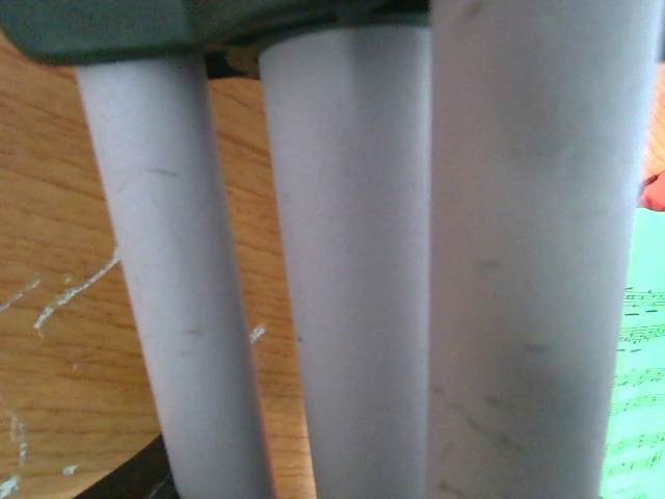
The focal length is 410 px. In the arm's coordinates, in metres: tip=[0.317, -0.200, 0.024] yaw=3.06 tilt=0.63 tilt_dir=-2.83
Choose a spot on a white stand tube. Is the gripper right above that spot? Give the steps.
White stand tube: pixel (147, 106)
Going straight down, the gripper lands at: (312, 380)
Error right in the image ~ -0.039 m
Error up in the image ~ 0.061 m
Image right, in the arm's axes = (cos(yaw), sin(yaw)) = (cos(3.06), sin(3.06)) = (-0.997, 0.082)
Image up, in the arm's axes = (-sin(yaw), cos(yaw)) = (-0.082, -0.997)
Move = error right * image right + error up * image up = -0.039 * (-0.997, 0.082) + 0.061 * (-0.082, -0.997) = (0.034, -0.064) m
Target = tip + move = (0.317, -0.200) + (0.034, -0.064) = (0.351, -0.264) m
Distance to move = sqrt(0.034**2 + (-0.064)**2) = 0.072 m
Lined up (within 0.02 m)? 0.072 >= 0.02, so no
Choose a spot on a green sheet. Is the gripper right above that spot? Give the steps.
Green sheet: pixel (634, 470)
Going straight down, the gripper lands at: (312, 380)
Error right in the image ~ 0.218 m
Error up in the image ~ -0.125 m
Image right, in the arm's axes = (cos(yaw), sin(yaw)) = (cos(3.06), sin(3.06)) = (-0.997, 0.082)
Image up, in the arm's axes = (-sin(yaw), cos(yaw)) = (-0.082, -0.997)
Move = error right * image right + error up * image up = 0.218 * (-0.997, 0.082) + (-0.125) * (-0.082, -0.997) = (-0.207, 0.143) m
Target = tip + move = (0.317, -0.200) + (-0.207, 0.143) = (0.110, -0.057) m
Distance to move = sqrt((-0.207)**2 + 0.143**2) = 0.252 m
Lined up (within 0.02 m)? 0.252 >= 0.02, so no
